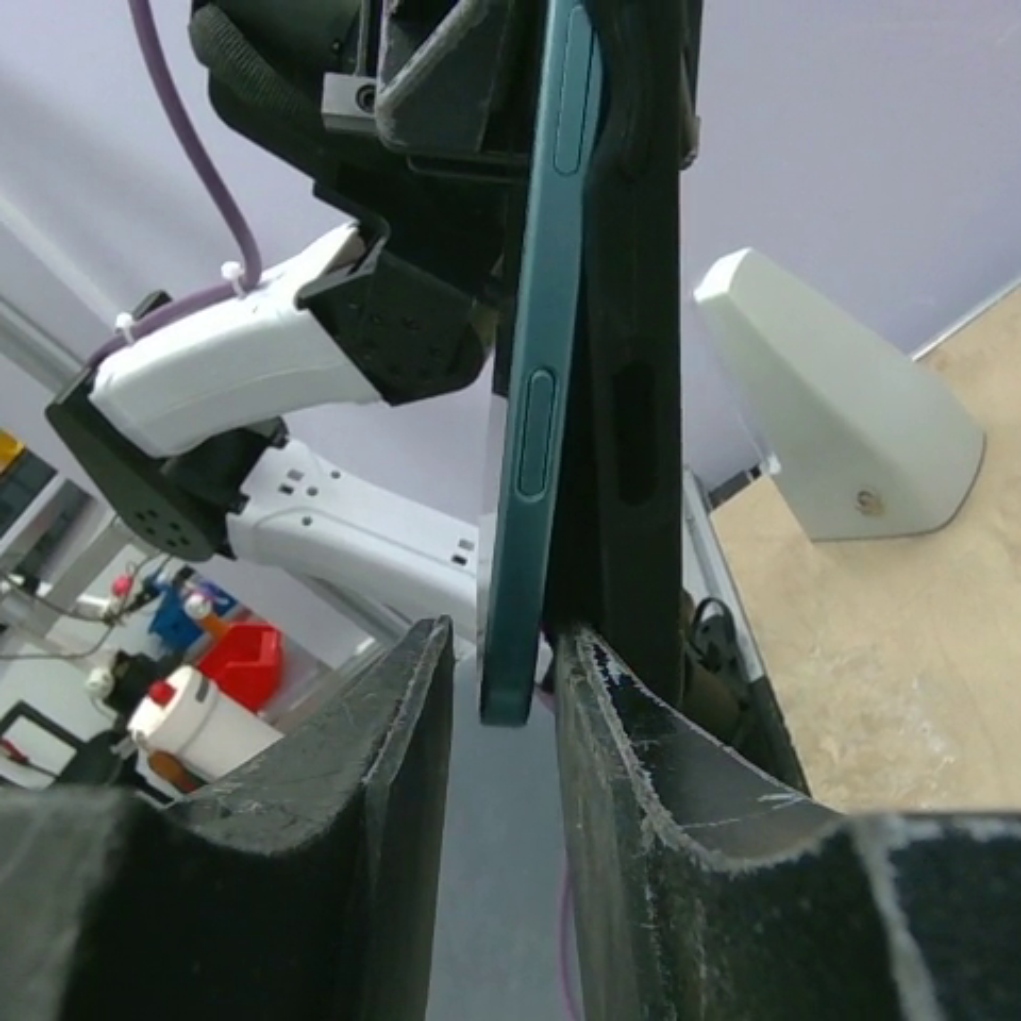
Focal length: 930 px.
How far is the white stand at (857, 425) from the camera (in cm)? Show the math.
Physical span ≈ 20.3 cm
Endpoints: (745, 251), (925, 530)
Span in pixels = √((925 − 745)² + (530 − 251)²) = 332 px
Distance from the camera = focal length × physical span / span in pixels = 930 × 20.3 / 332 = 56.9 cm
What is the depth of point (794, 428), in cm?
55.9
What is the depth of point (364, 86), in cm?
19.4
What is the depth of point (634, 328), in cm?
11.5
